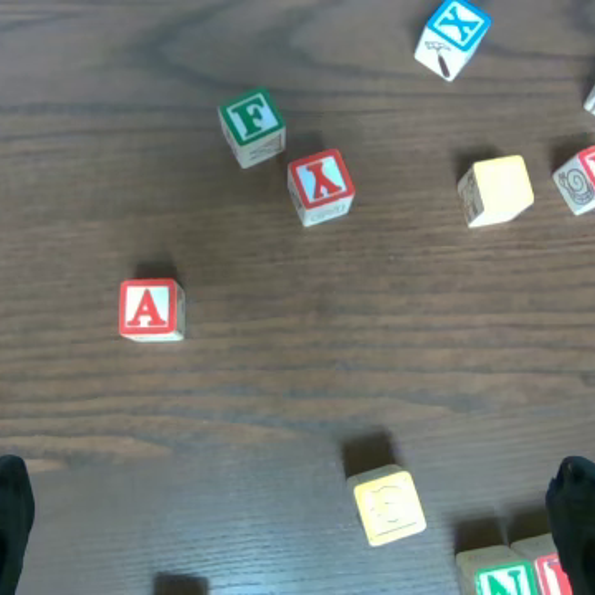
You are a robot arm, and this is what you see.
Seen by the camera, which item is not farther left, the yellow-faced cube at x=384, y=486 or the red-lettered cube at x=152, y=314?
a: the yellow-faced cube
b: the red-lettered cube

a

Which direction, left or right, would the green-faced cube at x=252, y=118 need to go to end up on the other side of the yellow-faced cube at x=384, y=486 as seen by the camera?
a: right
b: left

a

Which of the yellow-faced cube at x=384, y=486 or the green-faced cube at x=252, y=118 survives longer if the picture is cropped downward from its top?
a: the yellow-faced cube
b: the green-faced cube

a

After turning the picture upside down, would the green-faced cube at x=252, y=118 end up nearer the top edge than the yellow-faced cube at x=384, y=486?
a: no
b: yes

a

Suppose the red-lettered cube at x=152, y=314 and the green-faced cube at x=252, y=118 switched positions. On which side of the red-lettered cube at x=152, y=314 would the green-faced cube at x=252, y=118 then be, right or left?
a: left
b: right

a

